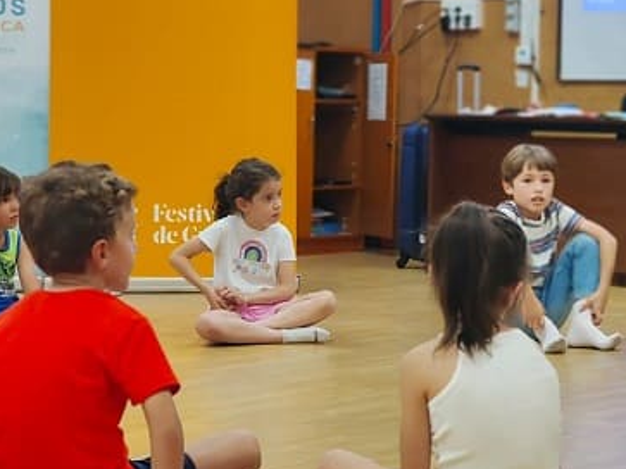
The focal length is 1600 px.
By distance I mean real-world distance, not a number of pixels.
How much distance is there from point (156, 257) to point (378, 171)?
2.87 metres

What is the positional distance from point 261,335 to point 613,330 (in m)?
1.47

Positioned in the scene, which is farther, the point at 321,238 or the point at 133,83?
the point at 321,238

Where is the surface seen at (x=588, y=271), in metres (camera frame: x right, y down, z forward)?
(0.99, 0.13, 5.72)

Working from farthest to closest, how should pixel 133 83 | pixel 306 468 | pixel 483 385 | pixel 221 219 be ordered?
pixel 133 83
pixel 221 219
pixel 306 468
pixel 483 385

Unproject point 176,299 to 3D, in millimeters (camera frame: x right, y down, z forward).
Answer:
(-582, 277, 6935)

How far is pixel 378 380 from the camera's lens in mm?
4874

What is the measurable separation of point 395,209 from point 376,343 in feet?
12.9

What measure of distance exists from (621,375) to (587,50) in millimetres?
4657

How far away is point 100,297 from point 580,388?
91.1 inches

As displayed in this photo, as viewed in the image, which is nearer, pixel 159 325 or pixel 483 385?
pixel 483 385

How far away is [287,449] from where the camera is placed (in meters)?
3.84

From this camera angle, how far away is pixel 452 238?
2715 millimetres

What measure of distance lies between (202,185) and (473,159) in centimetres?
214

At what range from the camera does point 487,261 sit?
270 centimetres

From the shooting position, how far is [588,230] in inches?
220

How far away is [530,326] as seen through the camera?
5388 mm

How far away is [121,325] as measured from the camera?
8.99 feet

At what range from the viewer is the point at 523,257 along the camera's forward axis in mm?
2745

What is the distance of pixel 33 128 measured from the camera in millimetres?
6962

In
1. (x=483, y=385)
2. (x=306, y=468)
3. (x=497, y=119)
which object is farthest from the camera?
(x=497, y=119)

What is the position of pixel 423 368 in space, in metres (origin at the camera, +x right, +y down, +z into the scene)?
(0.19, 0.23, 2.73)

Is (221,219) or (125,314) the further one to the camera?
(221,219)
